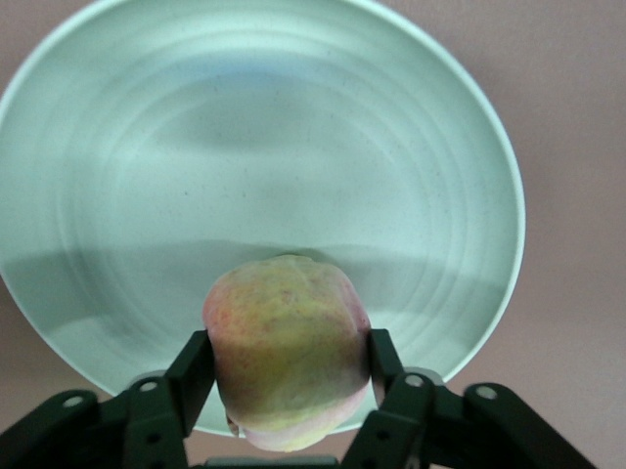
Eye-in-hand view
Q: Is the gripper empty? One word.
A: No
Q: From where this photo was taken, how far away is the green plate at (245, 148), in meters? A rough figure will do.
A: 0.16
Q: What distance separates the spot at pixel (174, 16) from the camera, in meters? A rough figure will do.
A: 0.13
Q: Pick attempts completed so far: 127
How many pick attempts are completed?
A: 127 pick attempts have been completed.
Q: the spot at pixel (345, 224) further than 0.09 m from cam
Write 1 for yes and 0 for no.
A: 1
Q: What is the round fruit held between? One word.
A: Jaws
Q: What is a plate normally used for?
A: Serving food
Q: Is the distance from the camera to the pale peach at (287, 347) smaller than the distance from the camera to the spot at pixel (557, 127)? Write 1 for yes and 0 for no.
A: 1
